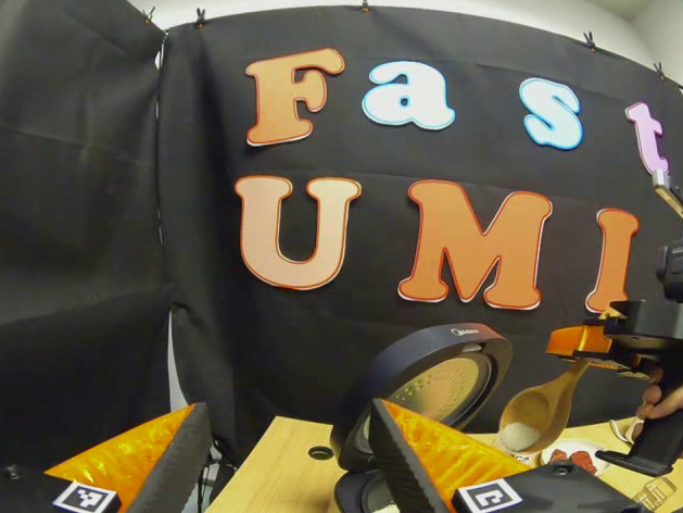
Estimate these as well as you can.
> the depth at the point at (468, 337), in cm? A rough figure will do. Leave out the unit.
33
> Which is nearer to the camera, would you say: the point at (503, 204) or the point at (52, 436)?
point at (52, 436)
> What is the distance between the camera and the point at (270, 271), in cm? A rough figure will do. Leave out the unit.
86
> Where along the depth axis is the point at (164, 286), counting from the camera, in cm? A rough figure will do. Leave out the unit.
88
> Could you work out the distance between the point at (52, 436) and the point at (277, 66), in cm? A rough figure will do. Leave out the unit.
117
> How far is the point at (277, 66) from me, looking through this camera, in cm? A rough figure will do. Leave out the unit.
82
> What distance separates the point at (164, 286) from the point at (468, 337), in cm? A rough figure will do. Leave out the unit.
84
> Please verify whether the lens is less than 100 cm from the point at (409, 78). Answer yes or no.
yes
